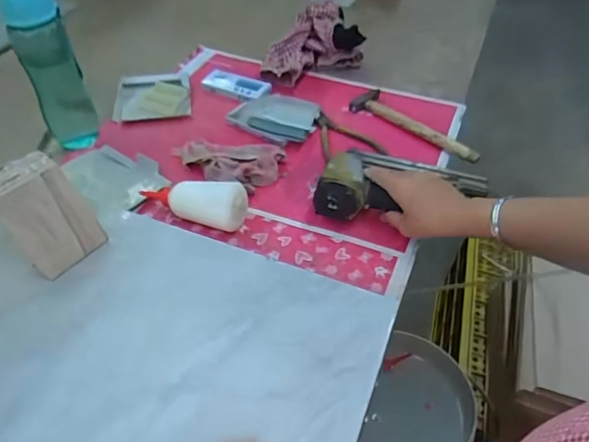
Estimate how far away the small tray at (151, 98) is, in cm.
85.3
